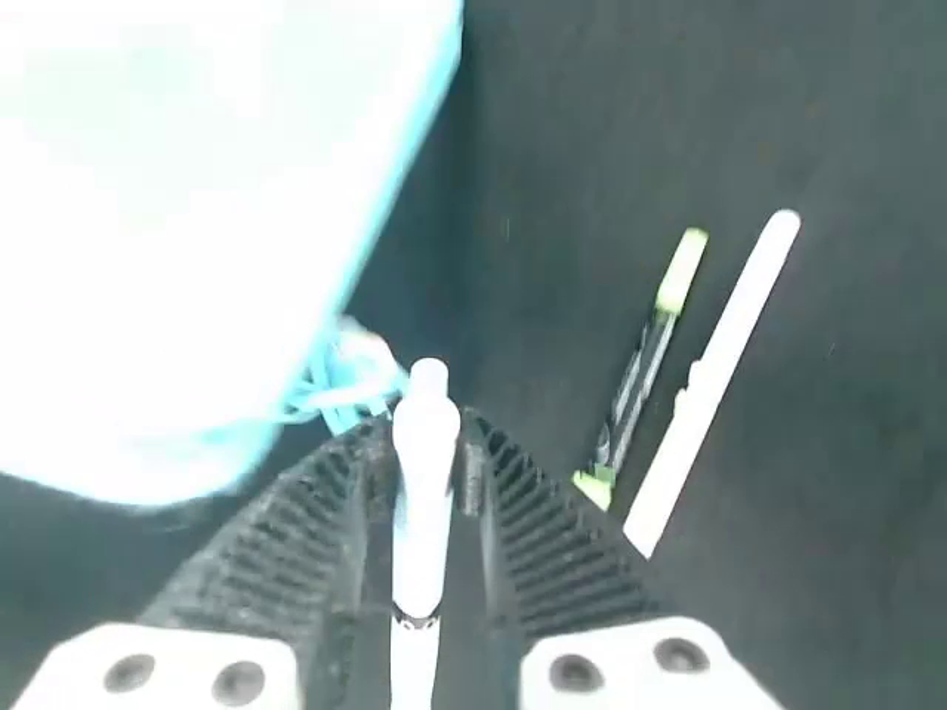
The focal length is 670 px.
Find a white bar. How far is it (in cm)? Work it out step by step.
Pixel: (696, 406)
Edges: (691, 371), (725, 387)
Size in pixels = √((725 - 691)² + (387 - 371)²) = 38 px
Physical size ≈ 1.5 cm
Depth = focal length × physical size / size in pixels = 670 × 1.5 / 38 = 26.4 cm
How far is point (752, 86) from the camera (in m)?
0.261
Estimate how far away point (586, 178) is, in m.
0.263
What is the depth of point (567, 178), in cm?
26.2
